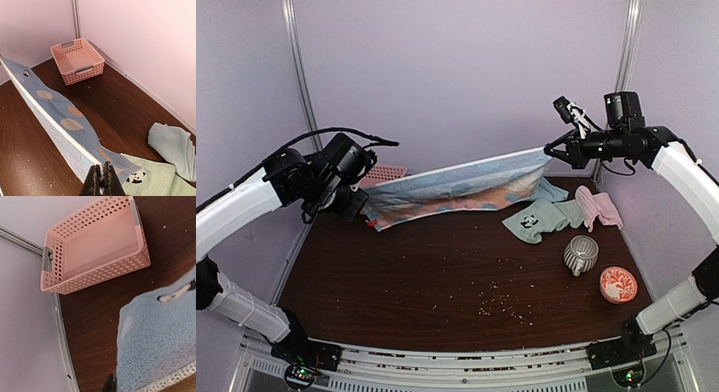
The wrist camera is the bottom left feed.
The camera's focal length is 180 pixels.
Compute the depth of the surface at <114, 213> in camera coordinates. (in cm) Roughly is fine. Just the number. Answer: 47
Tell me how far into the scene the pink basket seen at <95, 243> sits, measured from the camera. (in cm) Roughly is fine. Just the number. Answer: 50
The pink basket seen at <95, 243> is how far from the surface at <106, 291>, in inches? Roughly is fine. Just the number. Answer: 6
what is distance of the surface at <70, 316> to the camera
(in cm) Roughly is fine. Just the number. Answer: 49
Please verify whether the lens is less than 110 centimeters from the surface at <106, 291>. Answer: Yes.
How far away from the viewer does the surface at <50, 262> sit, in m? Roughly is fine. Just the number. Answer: 0.52
